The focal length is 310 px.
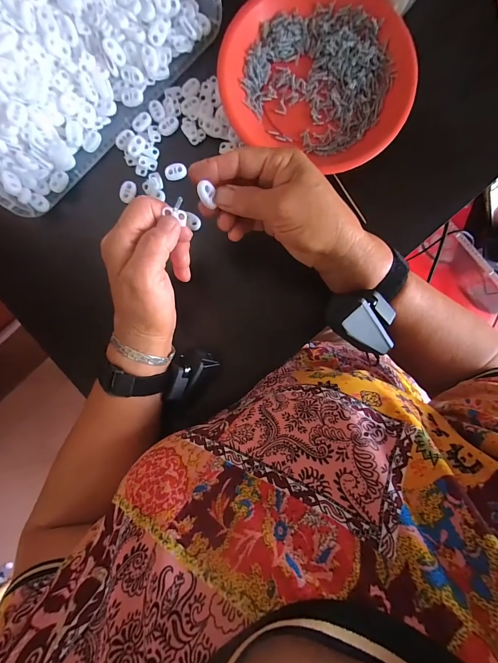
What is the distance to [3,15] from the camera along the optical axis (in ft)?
1.001

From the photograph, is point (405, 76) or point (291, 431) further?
point (405, 76)

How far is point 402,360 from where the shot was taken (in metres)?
0.311

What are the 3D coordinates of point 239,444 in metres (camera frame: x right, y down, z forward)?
(-0.006, 0.083, 0.218)

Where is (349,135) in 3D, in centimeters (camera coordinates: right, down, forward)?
(10.8, -20.7, 33.4)

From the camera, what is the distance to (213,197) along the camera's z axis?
0.258 meters

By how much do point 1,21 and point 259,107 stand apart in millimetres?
239

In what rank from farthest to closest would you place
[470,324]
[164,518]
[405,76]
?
[405,76]
[470,324]
[164,518]

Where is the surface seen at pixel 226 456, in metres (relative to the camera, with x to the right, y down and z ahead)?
(-0.015, 0.090, 0.213)

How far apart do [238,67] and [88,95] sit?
0.510ft

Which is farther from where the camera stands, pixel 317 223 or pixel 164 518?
pixel 317 223

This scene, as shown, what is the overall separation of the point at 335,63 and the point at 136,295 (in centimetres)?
32.5

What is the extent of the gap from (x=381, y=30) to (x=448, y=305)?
0.952 ft

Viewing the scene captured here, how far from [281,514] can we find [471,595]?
9.3cm

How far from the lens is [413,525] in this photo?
0.143 meters

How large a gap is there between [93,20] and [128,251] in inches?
10.31

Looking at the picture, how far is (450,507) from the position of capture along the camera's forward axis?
14.8 centimetres

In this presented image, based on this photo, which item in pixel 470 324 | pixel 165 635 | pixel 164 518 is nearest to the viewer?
pixel 165 635

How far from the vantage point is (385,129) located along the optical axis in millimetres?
316

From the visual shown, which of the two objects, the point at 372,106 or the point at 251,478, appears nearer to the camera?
the point at 251,478

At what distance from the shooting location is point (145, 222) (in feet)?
0.780

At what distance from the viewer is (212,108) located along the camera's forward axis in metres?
0.344

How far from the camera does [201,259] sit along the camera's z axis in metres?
0.390
